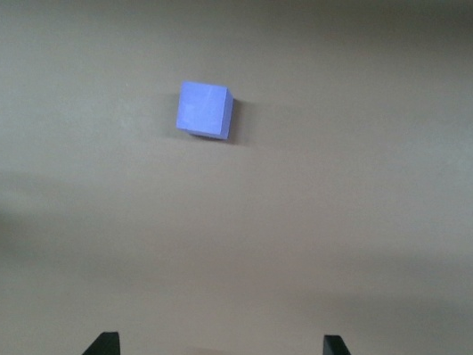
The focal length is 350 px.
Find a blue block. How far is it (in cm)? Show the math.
Location: (206, 104)
Opposite edges: (201, 135), (208, 84)
Span in pixels = √((208 − 201)² + (135 − 84)²) = 51 px
True span ≈ 6.4 cm
Distance from the camera = focal length × true span / span in pixels = 350 × 6.4 / 51 = 43.9 cm
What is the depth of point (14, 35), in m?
0.51
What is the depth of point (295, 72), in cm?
47.8
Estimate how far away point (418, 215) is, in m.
0.48
